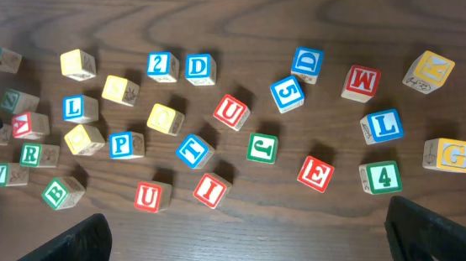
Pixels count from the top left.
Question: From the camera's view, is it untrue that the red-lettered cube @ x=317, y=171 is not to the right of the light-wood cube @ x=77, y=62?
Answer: yes

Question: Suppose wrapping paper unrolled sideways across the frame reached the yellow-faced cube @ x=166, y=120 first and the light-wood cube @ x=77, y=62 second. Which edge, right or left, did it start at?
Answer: right

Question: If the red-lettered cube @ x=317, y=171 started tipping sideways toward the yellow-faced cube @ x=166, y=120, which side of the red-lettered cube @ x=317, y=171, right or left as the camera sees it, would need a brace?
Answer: left

